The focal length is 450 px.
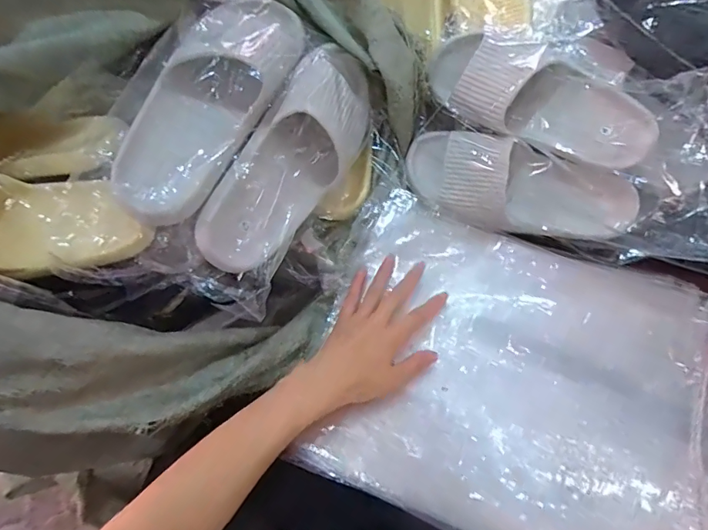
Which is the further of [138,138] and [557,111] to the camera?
[557,111]

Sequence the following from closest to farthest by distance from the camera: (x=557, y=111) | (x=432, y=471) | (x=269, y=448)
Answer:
1. (x=269, y=448)
2. (x=432, y=471)
3. (x=557, y=111)

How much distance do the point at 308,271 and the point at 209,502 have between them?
25.6 cm

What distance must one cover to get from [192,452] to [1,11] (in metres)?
0.470

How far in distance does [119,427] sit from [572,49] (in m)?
0.619

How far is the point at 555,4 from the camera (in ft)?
1.853

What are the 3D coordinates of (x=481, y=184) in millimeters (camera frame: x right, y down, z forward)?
(152, -97, 531)

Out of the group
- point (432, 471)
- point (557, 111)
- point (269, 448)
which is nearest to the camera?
point (269, 448)

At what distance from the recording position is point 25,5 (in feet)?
1.543

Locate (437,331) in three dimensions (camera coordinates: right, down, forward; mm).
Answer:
(92, 72, 504)

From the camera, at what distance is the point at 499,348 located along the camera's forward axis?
1.647 ft

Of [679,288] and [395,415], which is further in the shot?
[679,288]

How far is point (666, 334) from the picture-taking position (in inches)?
19.31

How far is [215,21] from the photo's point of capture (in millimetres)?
453

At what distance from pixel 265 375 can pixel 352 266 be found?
155 millimetres

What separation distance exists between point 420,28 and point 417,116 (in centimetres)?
16.8

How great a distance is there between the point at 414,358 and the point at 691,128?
0.377 meters

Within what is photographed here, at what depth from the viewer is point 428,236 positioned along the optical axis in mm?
540

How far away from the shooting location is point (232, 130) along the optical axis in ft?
1.436

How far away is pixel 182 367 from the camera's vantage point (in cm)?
49.9

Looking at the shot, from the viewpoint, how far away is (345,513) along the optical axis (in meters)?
0.430

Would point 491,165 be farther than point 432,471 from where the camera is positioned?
Yes

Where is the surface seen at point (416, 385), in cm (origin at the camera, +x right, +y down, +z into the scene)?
(6.4, 12.2, 47.6)
